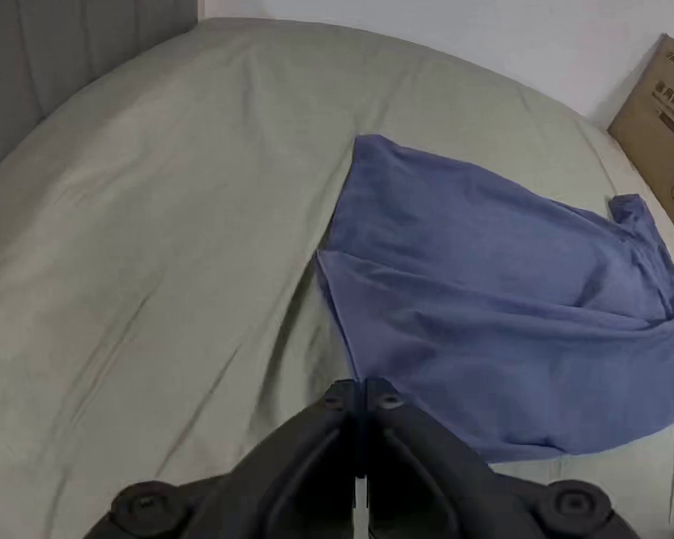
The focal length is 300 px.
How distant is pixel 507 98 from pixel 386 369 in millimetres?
721

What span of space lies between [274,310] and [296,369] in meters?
0.045

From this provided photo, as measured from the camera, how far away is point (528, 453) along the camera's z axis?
0.541 feet

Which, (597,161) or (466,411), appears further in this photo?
(597,161)

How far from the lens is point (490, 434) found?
170mm

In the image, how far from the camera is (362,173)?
1.009ft

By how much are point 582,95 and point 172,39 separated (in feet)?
4.234

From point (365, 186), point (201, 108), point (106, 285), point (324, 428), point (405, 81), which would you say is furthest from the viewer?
point (405, 81)

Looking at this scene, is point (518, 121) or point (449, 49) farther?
point (449, 49)

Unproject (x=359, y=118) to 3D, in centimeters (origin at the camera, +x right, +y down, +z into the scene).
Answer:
(2.8, -20.3, 37.7)

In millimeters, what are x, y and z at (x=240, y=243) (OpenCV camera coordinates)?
(-78, -21, 239)

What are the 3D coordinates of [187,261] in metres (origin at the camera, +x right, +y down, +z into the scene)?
(-0.118, -0.006, 0.223)

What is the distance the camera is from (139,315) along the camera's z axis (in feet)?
0.632

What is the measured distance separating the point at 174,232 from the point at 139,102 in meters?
0.295

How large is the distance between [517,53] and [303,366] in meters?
1.053

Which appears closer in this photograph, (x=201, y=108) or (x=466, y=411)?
(x=466, y=411)

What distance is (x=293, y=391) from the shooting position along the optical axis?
182 mm

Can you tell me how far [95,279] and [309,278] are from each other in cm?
18.0

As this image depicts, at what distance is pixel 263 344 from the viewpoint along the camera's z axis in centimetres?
19.7

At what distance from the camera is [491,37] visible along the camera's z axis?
2.159 feet

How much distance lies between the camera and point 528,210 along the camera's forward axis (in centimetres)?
32.8

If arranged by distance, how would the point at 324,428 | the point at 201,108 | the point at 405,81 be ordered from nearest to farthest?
the point at 324,428, the point at 201,108, the point at 405,81

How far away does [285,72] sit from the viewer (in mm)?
443
